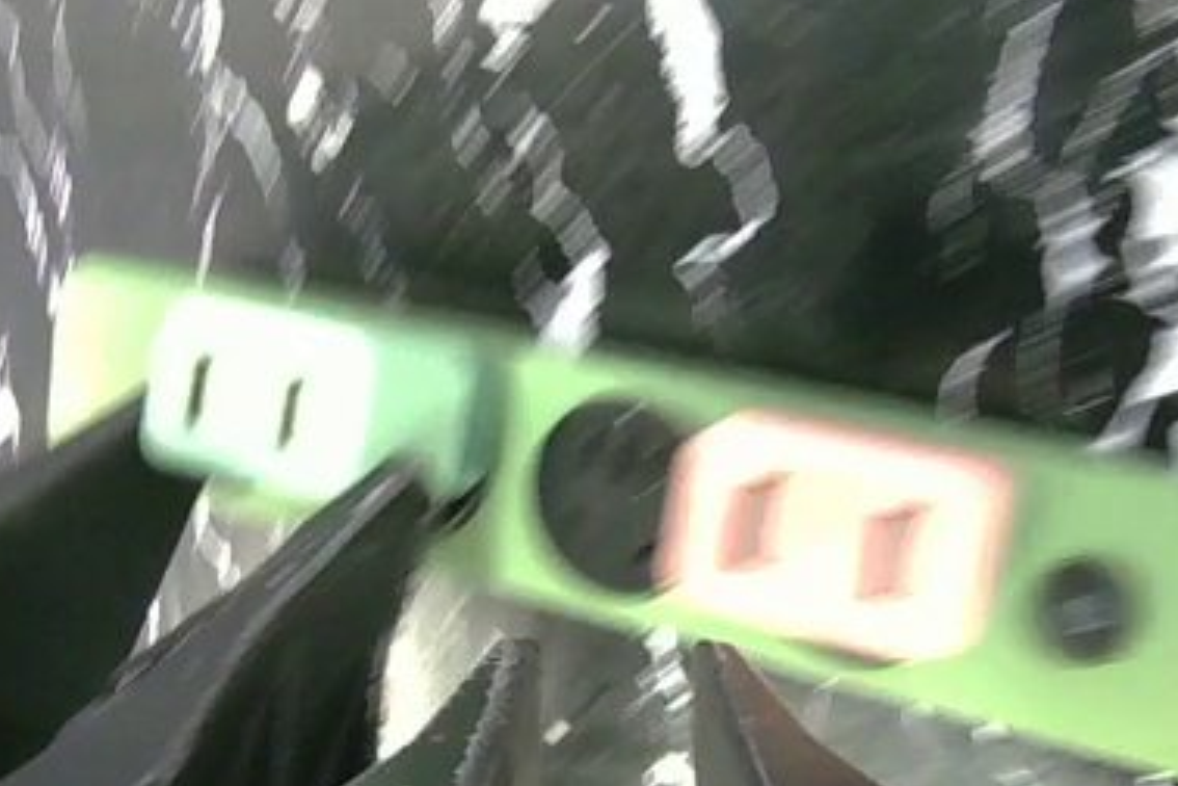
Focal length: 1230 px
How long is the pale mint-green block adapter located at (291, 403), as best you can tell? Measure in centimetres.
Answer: 5.8
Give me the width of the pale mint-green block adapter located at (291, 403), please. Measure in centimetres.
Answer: 2.8
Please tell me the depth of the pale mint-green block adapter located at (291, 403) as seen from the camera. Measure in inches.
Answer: 7.2
